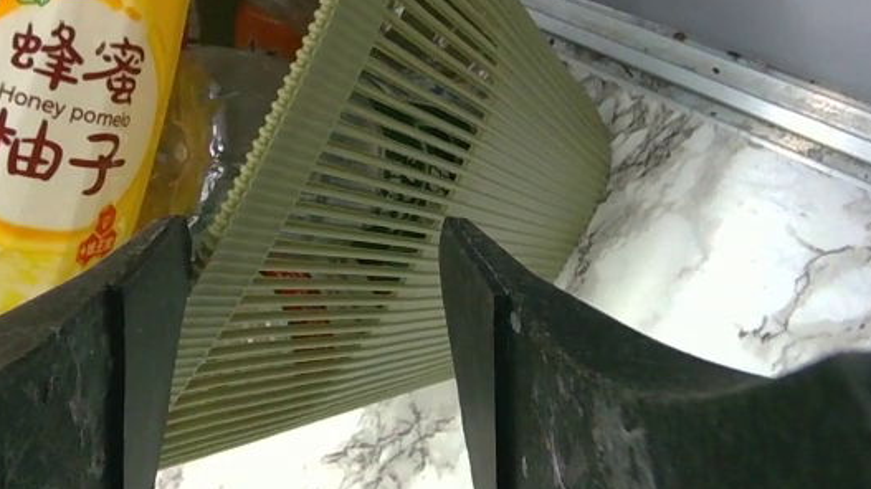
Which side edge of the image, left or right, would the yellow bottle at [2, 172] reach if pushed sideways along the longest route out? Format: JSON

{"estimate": "right"}

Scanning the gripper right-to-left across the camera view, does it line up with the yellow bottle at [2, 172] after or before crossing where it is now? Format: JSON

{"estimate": "after"}

